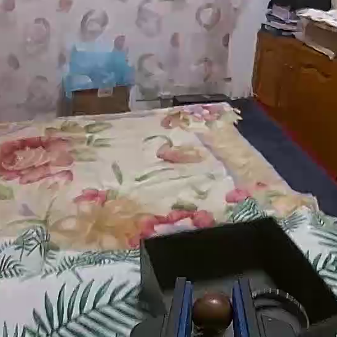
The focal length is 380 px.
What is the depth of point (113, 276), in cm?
33.8
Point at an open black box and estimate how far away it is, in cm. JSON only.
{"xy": [238, 262], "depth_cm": 35.6}
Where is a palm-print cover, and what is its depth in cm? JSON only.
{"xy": [17, 330], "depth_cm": 27.3}
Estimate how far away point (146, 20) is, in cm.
189.2
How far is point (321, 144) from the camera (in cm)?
184.7
